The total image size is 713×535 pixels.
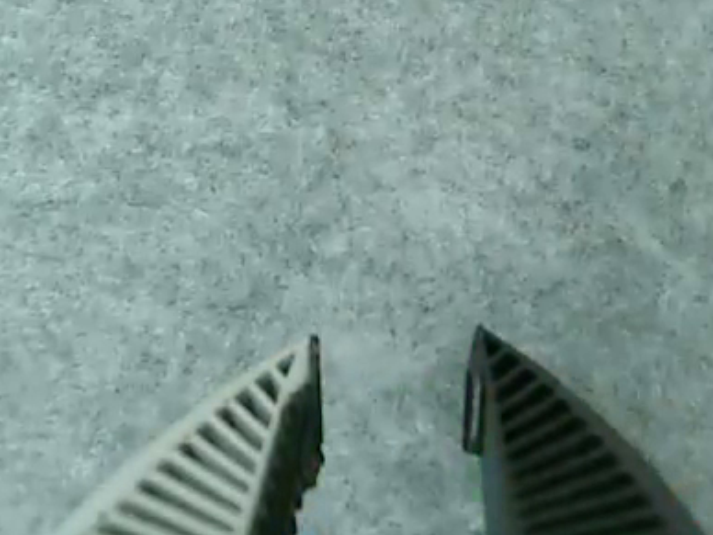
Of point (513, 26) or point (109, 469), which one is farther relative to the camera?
point (513, 26)

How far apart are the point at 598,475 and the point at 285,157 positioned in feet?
0.454

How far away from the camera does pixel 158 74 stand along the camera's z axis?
22.2 centimetres

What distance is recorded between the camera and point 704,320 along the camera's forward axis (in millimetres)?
213

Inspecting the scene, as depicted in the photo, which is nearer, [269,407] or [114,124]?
[269,407]

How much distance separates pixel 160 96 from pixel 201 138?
0.016 metres

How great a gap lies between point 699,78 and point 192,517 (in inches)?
7.95

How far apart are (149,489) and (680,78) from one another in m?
0.197

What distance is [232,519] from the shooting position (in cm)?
9.3

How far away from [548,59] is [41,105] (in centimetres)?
13.7

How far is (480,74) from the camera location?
0.230 metres

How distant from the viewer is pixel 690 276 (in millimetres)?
216

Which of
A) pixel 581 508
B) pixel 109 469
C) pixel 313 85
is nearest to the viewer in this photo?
pixel 581 508

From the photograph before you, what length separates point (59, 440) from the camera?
7.63 inches

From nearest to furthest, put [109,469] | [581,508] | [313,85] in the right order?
[581,508]
[109,469]
[313,85]

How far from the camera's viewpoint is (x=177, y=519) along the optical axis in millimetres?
92

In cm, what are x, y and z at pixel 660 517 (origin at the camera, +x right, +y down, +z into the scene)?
(3.3, 2.7, 9.0)

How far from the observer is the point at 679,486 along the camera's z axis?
0.657ft

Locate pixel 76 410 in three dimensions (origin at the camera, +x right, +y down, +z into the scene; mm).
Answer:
(-64, 33, 195)

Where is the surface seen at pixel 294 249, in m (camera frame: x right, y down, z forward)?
(-0.015, -0.005, 0.210)

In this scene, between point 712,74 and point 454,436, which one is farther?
point 712,74

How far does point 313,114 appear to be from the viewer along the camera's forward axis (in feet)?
0.725

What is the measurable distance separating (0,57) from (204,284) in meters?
0.081
